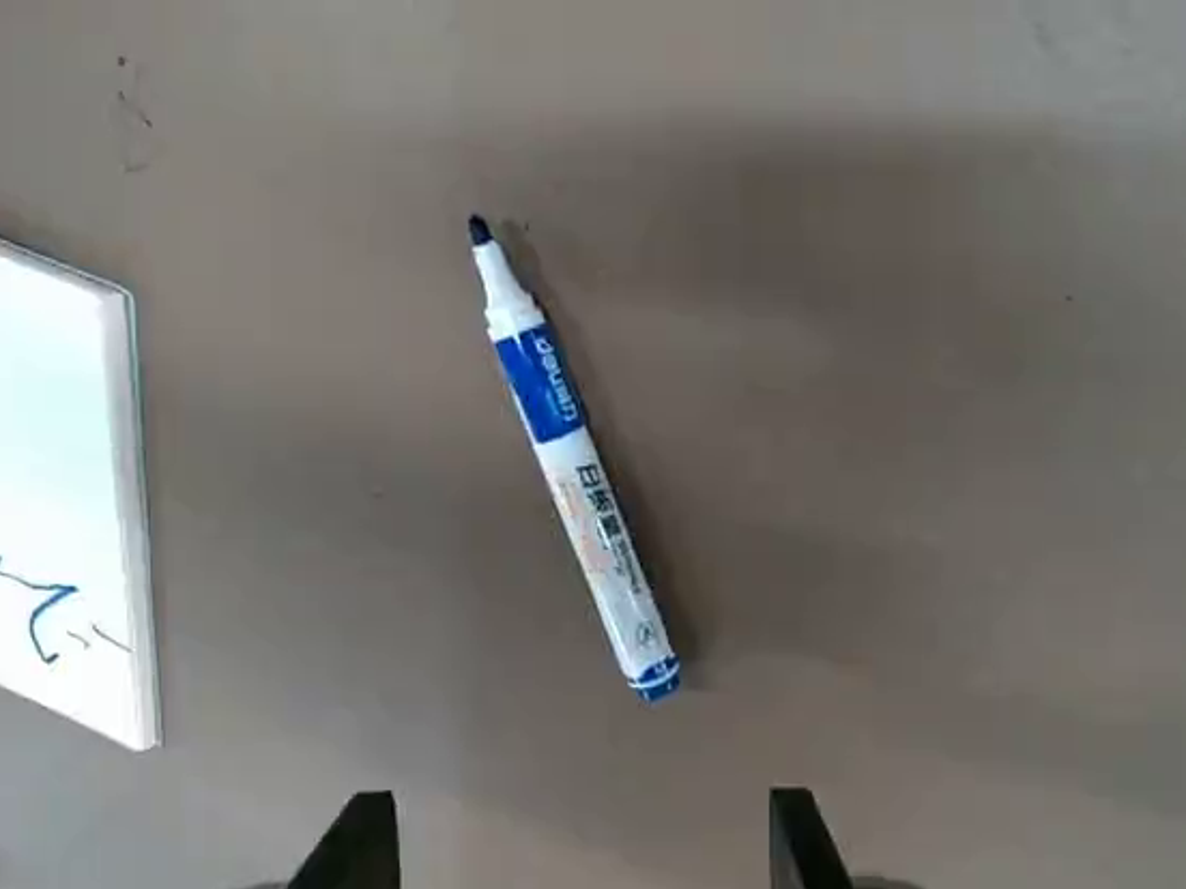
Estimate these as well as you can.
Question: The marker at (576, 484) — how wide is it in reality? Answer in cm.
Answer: 1.5 cm.

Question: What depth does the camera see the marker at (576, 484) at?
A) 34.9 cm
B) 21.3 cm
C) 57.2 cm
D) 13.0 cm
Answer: B)

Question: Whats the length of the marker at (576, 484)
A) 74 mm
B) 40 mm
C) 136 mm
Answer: C)

